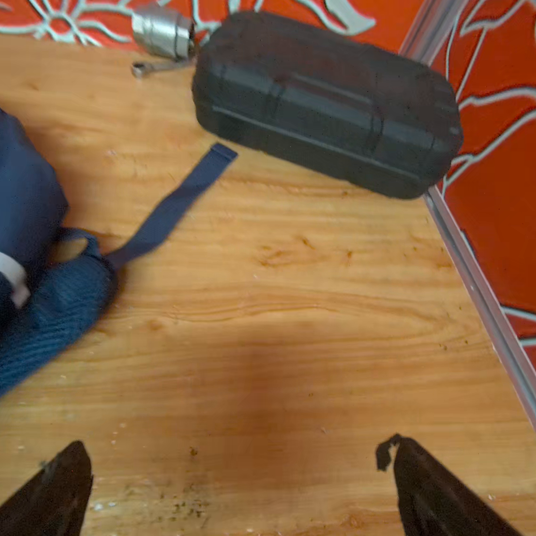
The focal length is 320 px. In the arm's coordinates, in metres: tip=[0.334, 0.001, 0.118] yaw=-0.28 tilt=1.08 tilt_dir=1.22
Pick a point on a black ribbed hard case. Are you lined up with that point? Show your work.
Black ribbed hard case: pixel (324, 103)
Going straight down, the gripper lands at: (216, 479)
Offset right in the image ≈ 0.078 m
Offset up in the image ≈ 0.257 m
Image right, in the arm's axes = (cos(yaw), sin(yaw)) = (cos(-0.28), sin(-0.28)) = (0.961, -0.276)
Image up, in the arm's axes = (-sin(yaw), cos(yaw)) = (0.276, 0.961)
Move = offset right × image right + offset up × image up = 0.078 × (0.961, -0.276) + 0.257 × (0.276, 0.961) = (0.146, 0.225) m
Target = tip + move = (0.334, 0.001) + (0.146, 0.225) = (0.480, 0.226) m
Length of the move = √(0.146² + 0.225²) = 0.268 m
Lined up (within 0.02 m)? 0.268 ≥ 0.02, so no
